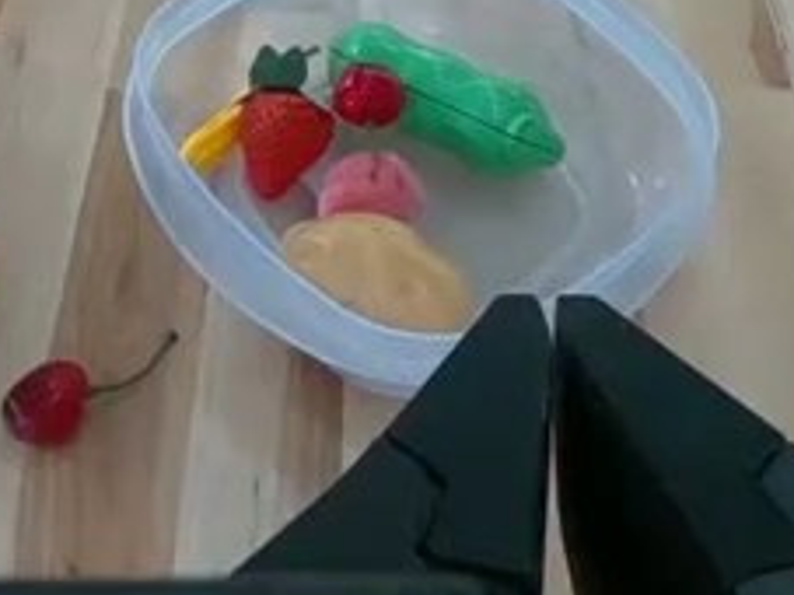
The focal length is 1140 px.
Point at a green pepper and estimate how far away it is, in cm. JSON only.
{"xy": [473, 113], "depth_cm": 38.4}
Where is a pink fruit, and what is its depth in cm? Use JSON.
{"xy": [372, 183], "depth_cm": 35.4}
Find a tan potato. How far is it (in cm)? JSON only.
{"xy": [358, 253], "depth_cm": 33.0}
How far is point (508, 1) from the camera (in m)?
0.463
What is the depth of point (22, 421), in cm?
31.3
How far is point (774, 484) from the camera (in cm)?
6.8
